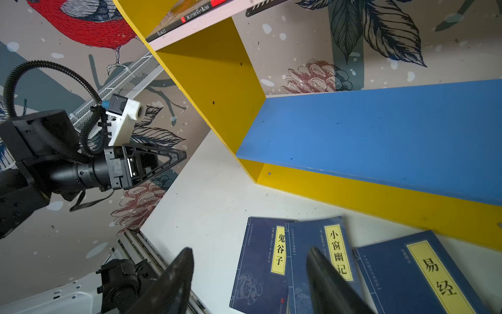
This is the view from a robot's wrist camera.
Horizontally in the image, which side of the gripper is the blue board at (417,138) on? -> right
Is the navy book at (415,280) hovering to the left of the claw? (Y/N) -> N
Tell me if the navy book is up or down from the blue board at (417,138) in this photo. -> down
